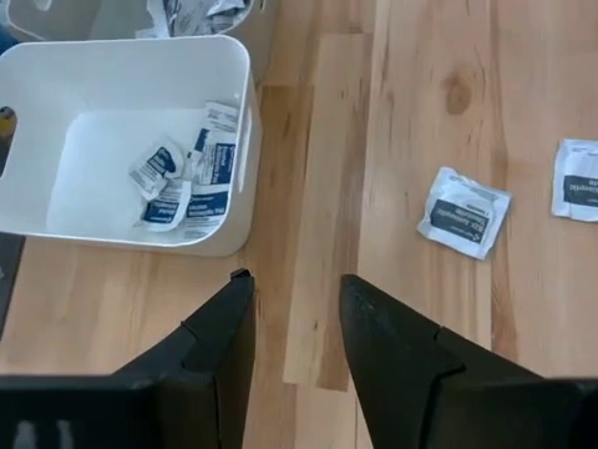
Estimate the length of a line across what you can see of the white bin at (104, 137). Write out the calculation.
Physical span ≈ 15.1 cm
Opposite edges: (98, 241), (122, 40)
Span in pixels = √((122 − 98)² + (241 − 40)²) = 202 px
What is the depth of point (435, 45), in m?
0.318
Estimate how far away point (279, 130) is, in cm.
32.5
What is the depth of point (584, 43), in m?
0.295
